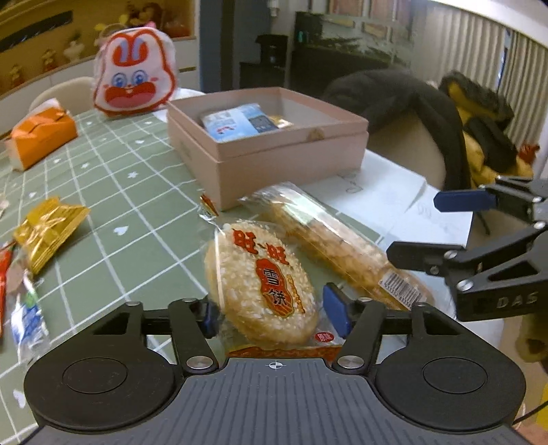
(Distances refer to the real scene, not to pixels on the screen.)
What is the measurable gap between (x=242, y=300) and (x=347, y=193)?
20.0cm

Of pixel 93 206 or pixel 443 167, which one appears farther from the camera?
pixel 443 167

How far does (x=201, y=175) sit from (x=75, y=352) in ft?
0.720

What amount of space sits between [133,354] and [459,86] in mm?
2198

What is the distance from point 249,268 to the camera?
0.124 meters

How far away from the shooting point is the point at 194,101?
12.97 inches

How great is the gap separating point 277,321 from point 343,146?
229mm

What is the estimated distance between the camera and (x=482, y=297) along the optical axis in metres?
0.080

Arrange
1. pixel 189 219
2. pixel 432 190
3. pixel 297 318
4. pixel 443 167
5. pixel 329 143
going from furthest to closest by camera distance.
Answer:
pixel 443 167 → pixel 432 190 → pixel 329 143 → pixel 189 219 → pixel 297 318

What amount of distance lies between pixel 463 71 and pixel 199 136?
4655 millimetres

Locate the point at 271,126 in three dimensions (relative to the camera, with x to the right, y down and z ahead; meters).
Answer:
(-0.004, -0.121, 0.294)

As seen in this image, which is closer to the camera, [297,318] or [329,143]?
[297,318]

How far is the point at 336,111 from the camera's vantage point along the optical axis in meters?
0.317

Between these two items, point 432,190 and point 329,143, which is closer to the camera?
point 329,143

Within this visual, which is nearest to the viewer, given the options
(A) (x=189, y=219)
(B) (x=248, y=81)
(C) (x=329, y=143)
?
(A) (x=189, y=219)

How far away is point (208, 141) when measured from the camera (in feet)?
0.684

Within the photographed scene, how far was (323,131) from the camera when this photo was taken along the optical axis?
25.0cm

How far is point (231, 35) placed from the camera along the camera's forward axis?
2.407m

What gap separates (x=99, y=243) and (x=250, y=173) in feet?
0.508

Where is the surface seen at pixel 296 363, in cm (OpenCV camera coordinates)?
(0.6, 3.6, 6.2)

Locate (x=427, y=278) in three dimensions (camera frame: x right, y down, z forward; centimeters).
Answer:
(12.8, 4.4, 18.6)

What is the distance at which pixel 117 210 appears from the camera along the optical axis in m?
0.230

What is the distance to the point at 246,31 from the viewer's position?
7.287 feet
